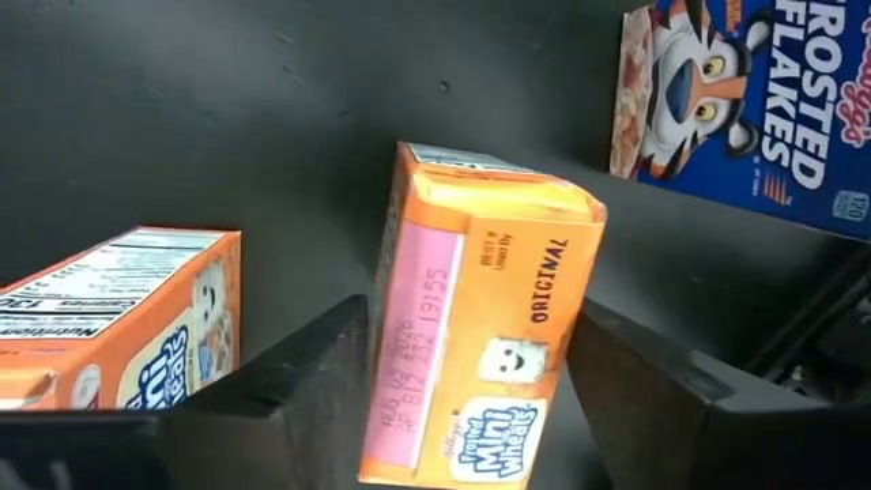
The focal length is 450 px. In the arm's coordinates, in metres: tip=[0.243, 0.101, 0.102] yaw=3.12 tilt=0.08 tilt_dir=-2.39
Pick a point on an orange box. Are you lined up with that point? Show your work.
Orange box: pixel (119, 321)
Going straight down, the gripper lands at: (476, 318)
Error right in the image ≈ -0.089 m
Error up in the image ≈ -0.001 m
Image right, in the arm's axes = (cos(yaw), sin(yaw)) = (cos(3.12), sin(3.12)) = (-1.000, 0.022)
Image up, in the arm's axes = (-sin(yaw), cos(yaw)) = (-0.022, -1.000)
Move = error right · image right + error up · image up = -0.089 · (-1.000, 0.022) + (-0.001) · (-0.022, -1.000) = (0.089, -0.001) m
Target = tip + move = (0.243, 0.101) + (0.089, -0.001) = (0.332, 0.100) m
Length of the move = √(0.089² + (-0.001)²) = 0.089 m
Lined up (within 0.02 m)? 0.089 ≥ 0.02, so no
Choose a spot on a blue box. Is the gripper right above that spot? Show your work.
Blue box: pixel (742, 109)
Going straight down, the gripper lands at: (476, 318)
Error right in the image ≈ 0.086 m
Error up in the image ≈ 0.050 m
Image right, in the arm's axes = (cos(yaw), sin(yaw)) = (cos(3.12), sin(3.12)) = (-1.000, 0.022)
Image up, in the arm's axes = (-sin(yaw), cos(yaw)) = (-0.022, -1.000)
Move = error right · image right + error up · image up = 0.086 · (-1.000, 0.022) + 0.050 · (-0.022, -1.000) = (-0.087, -0.048) m
Target = tip + move = (0.243, 0.101) + (-0.087, -0.048) = (0.156, 0.053) m
Length of the move = √((-0.087)² + (-0.048)²) = 0.099 m
Lined up (within 0.02 m)? 0.099 ≥ 0.02, so no
